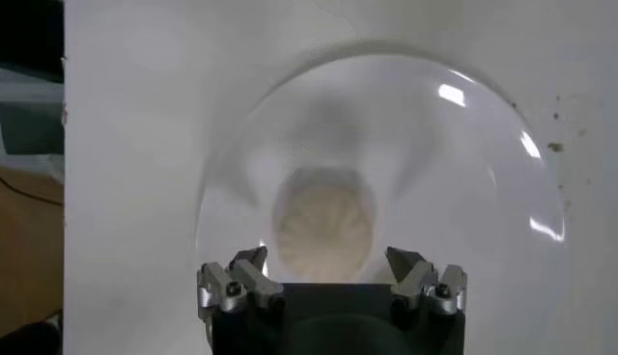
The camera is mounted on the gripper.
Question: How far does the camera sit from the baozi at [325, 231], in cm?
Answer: The depth is 26.9 cm.

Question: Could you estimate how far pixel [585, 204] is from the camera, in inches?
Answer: Looks like 11.6 in.

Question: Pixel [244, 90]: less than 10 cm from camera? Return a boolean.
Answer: False

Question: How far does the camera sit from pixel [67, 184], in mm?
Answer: About 255 mm.

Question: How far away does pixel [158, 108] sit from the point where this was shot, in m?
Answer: Its depth is about 0.260 m.

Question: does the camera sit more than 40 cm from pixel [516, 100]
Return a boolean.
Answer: False

